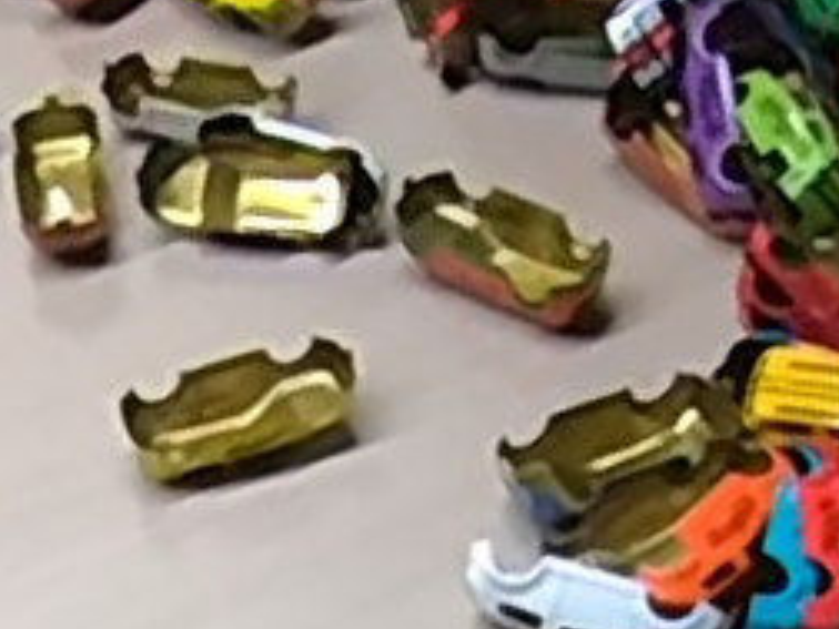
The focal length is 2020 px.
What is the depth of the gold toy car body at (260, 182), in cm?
62.0
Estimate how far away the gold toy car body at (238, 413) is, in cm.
56.0
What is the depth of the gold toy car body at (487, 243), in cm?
59.5
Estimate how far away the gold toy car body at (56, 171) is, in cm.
63.7
